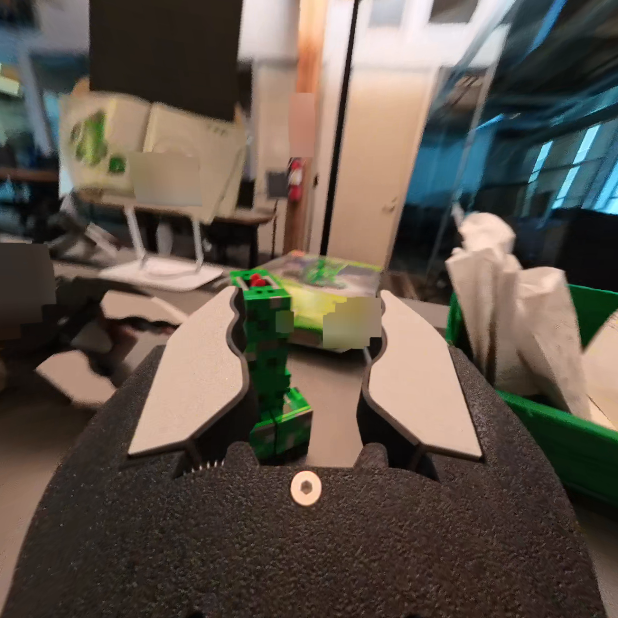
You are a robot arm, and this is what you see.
Operator: What's the straight distance from pixel (12,93) over to pixel (183,397) in centimetres?
Robot: about 726.1 cm
Operator: For the log: distance between pixel (401,443) and pixel (100,115) in centimetres?
Robot: about 71.9 cm
Operator: hey which is further back, pixel (588,276) or pixel (151,381)
Robot: pixel (588,276)
Operator: Compute the depth of pixel (401,443) in camera coordinates. Report lengths in centimetres.
Robot: about 6.4 cm
Operator: Pixel (12,93) is less than 180 cm from camera, true?
Robot: no
Operator: Distance from pixel (151,381) to pixel (588,276) in centimetres?
Robot: about 124.7 cm
Operator: Give the depth of pixel (498,28) relative to the camera. Report lengths in centimetres.
Robot: about 245.9 cm
